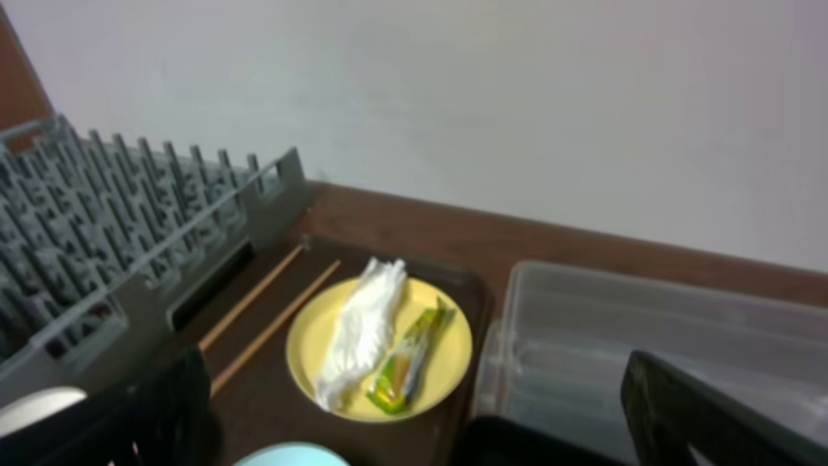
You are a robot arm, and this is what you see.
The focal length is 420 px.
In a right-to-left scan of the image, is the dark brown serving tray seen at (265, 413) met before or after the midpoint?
After.

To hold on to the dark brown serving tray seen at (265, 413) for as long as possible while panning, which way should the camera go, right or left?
Left.

